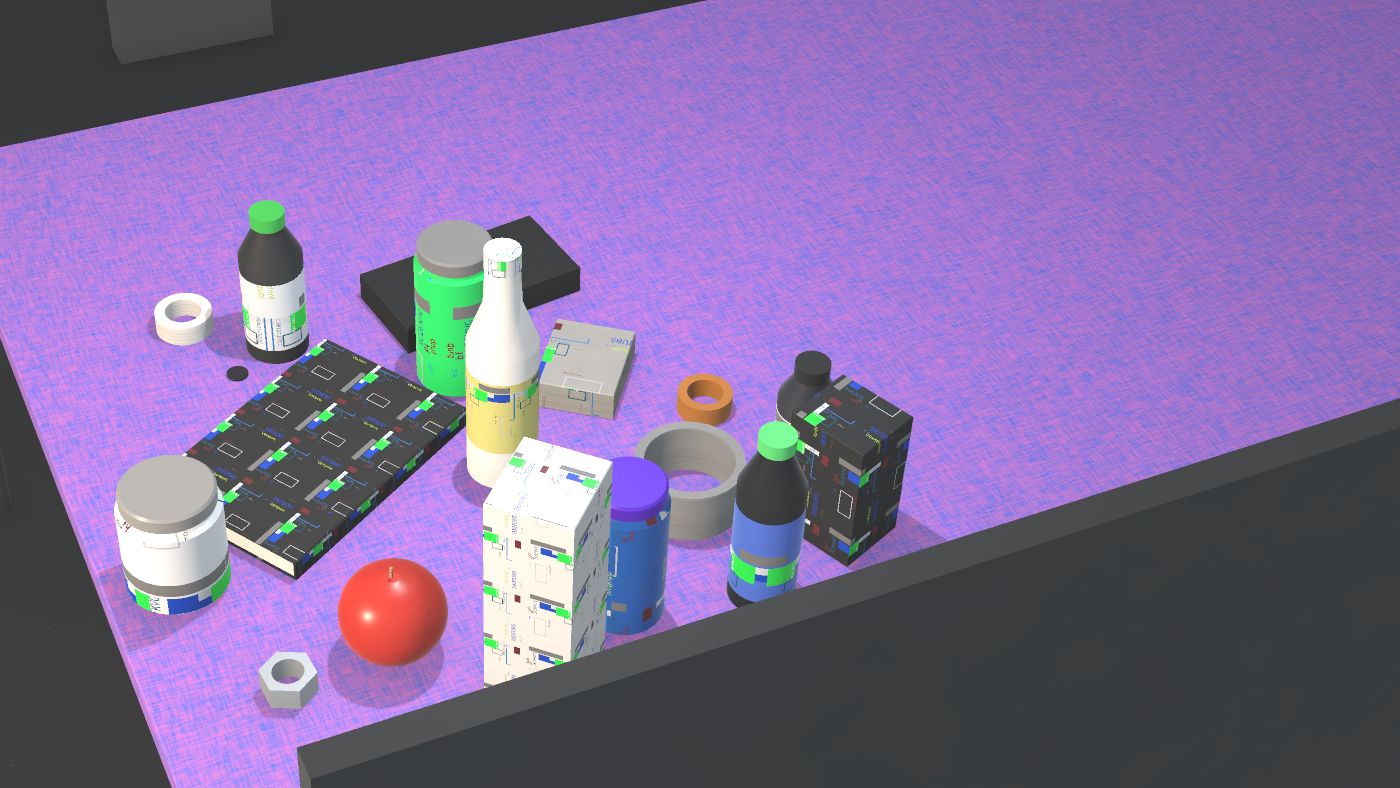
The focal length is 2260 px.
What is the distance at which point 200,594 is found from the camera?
175.6cm

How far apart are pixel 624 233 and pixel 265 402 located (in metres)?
0.412

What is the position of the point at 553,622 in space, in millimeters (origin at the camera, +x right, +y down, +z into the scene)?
(-106, 165, 1638)

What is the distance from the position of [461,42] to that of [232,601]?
1.936m

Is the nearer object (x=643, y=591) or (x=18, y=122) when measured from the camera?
(x=643, y=591)

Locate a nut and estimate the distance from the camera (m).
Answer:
(290,691), 1.691 m

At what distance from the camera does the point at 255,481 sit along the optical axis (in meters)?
1.856

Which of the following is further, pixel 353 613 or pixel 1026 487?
pixel 1026 487

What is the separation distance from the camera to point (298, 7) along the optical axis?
362.6 cm

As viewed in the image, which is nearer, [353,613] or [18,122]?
[353,613]

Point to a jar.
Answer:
(447, 301)

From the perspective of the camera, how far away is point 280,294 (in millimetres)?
1944

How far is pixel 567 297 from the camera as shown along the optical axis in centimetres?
208.6

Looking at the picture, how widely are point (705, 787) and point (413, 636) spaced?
563mm

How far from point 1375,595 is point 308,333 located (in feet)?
3.302

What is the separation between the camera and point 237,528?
1815 mm

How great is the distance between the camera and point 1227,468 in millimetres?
1226

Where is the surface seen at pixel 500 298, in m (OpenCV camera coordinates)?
(-0.157, -0.075, 1.775)

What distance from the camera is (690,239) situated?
2.162 meters
